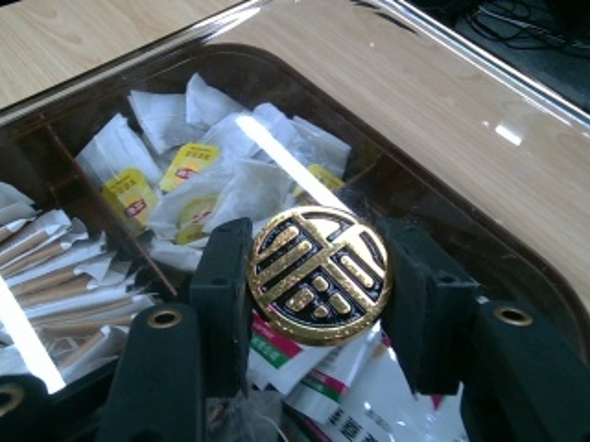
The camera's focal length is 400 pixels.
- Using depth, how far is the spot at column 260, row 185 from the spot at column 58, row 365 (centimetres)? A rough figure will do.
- about 12 centimetres
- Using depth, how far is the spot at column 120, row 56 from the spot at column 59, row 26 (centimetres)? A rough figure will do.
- about 7 centimetres
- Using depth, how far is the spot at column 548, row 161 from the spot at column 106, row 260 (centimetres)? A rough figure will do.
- about 30 centimetres
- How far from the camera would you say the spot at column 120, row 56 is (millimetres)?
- about 325 millimetres
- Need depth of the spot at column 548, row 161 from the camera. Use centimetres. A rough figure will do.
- about 30 centimetres
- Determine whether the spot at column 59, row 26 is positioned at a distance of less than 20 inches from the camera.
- yes
